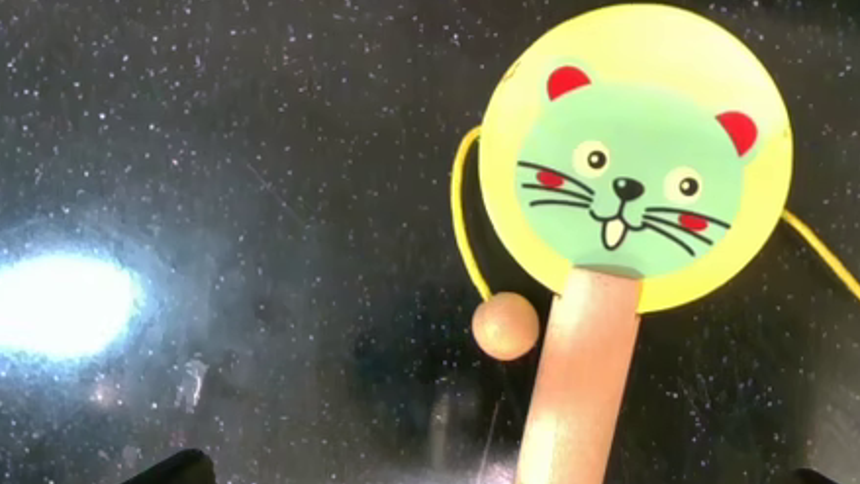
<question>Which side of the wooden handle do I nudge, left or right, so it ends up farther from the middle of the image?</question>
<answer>left</answer>
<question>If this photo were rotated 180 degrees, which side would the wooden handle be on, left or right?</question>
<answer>left</answer>
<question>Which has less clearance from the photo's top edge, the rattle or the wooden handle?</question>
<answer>the rattle</answer>
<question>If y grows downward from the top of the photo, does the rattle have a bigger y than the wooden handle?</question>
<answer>no</answer>
